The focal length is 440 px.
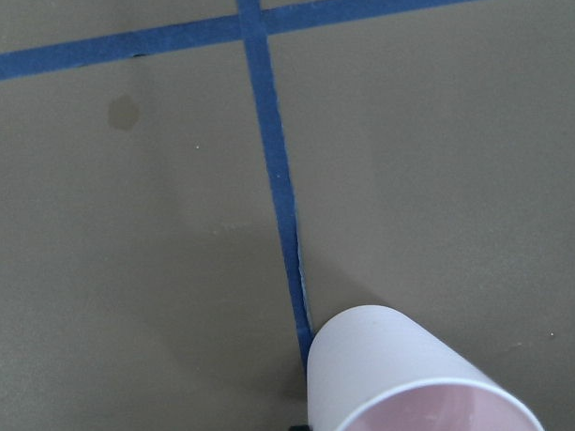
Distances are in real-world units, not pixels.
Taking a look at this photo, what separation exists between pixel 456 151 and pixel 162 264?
14.2cm

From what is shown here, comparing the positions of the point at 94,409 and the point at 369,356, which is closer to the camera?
the point at 369,356

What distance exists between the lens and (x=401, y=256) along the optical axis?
206 mm

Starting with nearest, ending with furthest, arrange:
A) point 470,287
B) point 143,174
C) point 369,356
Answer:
point 369,356 < point 143,174 < point 470,287

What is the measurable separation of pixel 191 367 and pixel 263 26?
0.510 feet

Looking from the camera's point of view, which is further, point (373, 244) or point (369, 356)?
point (373, 244)

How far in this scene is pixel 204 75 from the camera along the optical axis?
0.597 feet

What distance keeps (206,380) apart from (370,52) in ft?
0.547

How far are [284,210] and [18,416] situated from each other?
0.157 m

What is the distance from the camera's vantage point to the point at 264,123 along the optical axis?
18.8 centimetres

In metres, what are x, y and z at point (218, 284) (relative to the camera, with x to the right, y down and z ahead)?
(-0.032, 0.031, 0.199)

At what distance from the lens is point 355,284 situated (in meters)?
0.206

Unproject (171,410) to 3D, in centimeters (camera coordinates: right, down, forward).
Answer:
(-5.6, 9.4, 20.8)

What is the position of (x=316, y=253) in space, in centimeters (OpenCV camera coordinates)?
(1.3, 1.8, 20.1)

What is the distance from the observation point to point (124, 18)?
0.175 metres

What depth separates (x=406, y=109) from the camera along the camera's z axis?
19.3 cm

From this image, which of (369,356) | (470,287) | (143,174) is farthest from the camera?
(470,287)

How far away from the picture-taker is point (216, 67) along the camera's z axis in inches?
7.16

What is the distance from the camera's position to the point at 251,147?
189mm

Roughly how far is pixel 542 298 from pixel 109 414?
0.219 meters

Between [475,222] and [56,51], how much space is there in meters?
0.196

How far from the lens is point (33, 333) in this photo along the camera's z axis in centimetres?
19.4
